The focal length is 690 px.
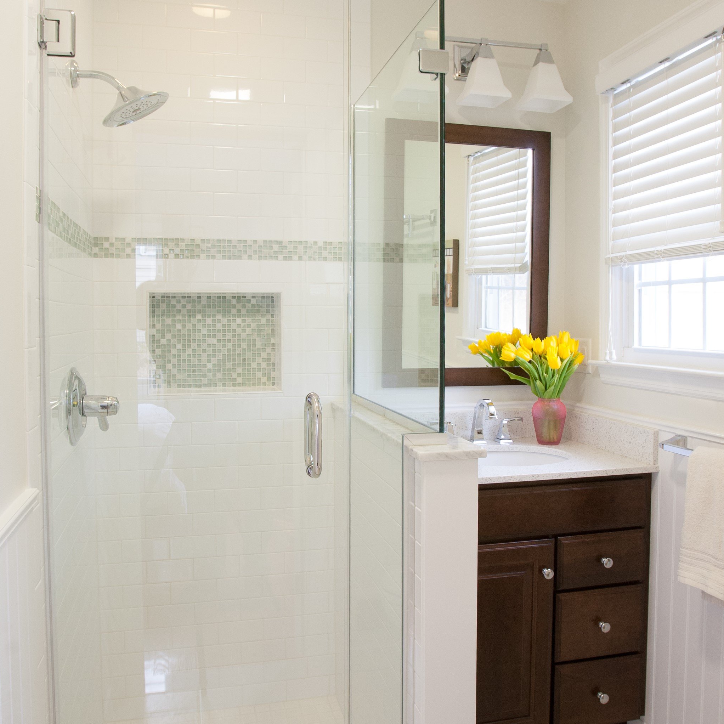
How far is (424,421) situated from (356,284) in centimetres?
41

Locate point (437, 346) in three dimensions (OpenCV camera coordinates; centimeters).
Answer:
(18, -4, 162)

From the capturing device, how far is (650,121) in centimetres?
227

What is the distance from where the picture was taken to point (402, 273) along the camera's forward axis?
1.71m

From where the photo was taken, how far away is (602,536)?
214 cm

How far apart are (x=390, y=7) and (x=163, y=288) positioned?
2.90 feet

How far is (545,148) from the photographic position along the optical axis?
2.70 metres

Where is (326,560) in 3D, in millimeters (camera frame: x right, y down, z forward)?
(-98, 536, 1846)

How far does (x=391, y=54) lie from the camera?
5.60 ft

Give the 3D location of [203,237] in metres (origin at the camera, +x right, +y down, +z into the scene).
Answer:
(-0.40, -0.31, 1.72)

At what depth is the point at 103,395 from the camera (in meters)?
1.71

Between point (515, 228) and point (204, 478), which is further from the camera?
point (515, 228)

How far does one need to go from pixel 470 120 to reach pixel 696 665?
198 centimetres

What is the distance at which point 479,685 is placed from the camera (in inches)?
80.4

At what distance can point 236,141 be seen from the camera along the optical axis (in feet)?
5.70

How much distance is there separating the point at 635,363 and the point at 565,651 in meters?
0.97

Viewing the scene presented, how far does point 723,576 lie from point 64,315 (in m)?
1.77

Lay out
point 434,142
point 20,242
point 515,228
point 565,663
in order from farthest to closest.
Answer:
1. point 515,228
2. point 565,663
3. point 434,142
4. point 20,242

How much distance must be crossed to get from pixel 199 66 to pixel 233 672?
61.0 inches

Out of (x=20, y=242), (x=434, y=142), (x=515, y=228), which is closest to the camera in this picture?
(x=20, y=242)

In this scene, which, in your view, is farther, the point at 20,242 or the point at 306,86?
the point at 306,86

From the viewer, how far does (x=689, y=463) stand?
1932 millimetres

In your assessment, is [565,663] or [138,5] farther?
[565,663]
